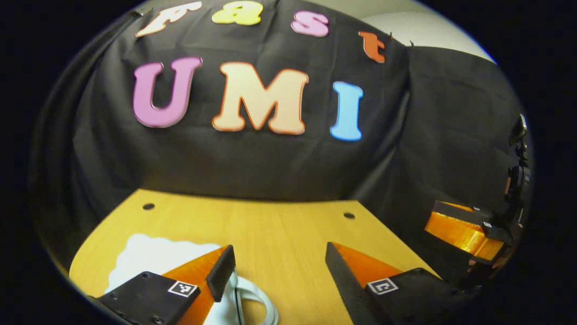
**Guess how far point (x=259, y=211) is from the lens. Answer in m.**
0.620

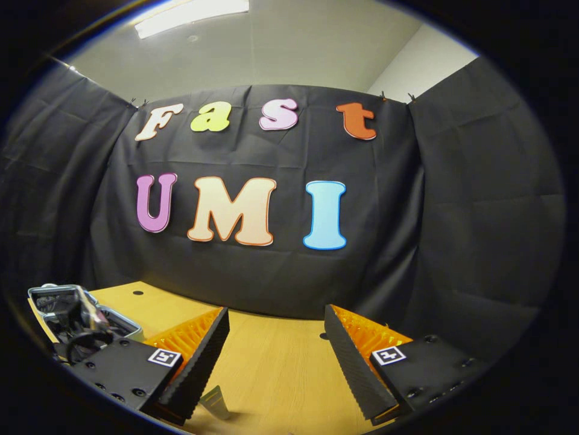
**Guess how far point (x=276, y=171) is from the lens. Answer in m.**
0.824

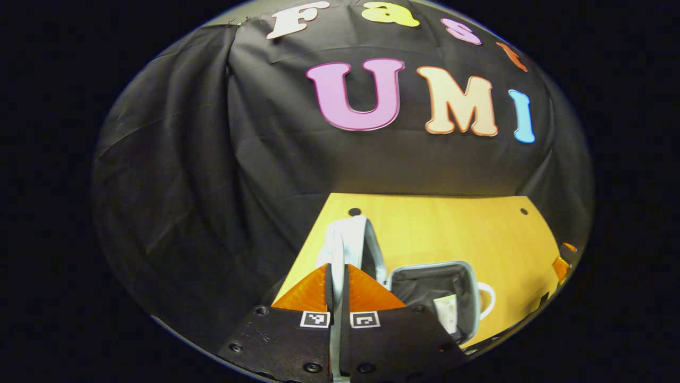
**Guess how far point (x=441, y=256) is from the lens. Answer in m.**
0.429

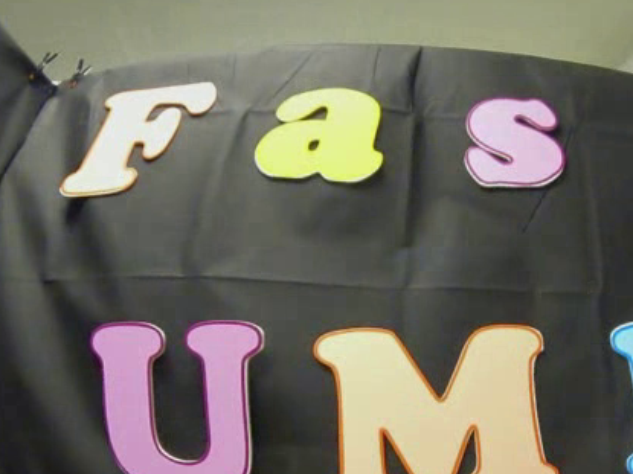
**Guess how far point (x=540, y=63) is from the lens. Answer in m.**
0.889

